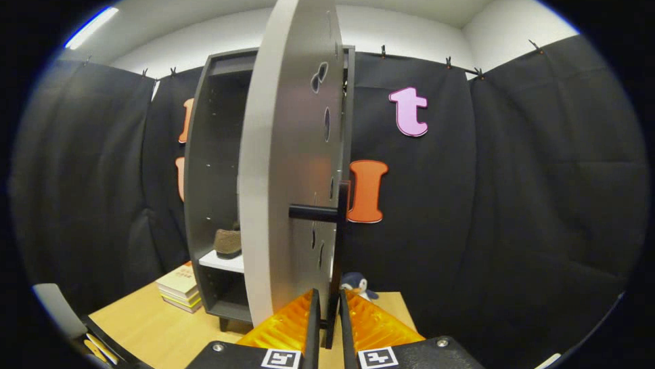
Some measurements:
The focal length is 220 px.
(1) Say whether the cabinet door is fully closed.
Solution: No, it is open.
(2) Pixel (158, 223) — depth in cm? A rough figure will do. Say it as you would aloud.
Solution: ninety-five centimetres
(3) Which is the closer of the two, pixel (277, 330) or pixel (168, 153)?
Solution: pixel (277, 330)
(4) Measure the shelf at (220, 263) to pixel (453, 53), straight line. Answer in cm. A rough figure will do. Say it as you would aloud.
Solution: one hundred forty-four centimetres
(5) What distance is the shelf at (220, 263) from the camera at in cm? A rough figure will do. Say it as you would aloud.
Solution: forty-five centimetres
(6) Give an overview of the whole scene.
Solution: A tall dark grey cabinet with its door swung open stands on a light wooden table, with a brownish object on a white shelf inside and a stack of books to its left. Black curtains hang around the table, decorated with orange and pink letter shapes. The orange fingers of a gripper reach in from the bottom of the view.
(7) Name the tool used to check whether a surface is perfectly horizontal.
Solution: A spirit level is used to check whether a surface is horizontal.
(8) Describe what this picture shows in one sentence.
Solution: A gripper with orange fingers is in front of a dark grey cabinet with an open door, standing on a wooden table surrounded by black curtains.
